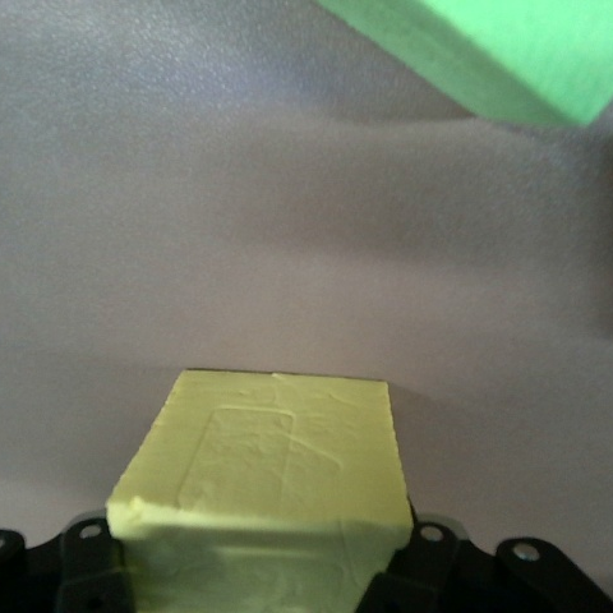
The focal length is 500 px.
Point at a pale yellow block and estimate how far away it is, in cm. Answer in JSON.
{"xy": [258, 498], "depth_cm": 10.8}
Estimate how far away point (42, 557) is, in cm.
10.9
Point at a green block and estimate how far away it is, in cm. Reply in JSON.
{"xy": [545, 63], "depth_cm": 6.7}
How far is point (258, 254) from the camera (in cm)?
14.2
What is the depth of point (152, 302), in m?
0.15
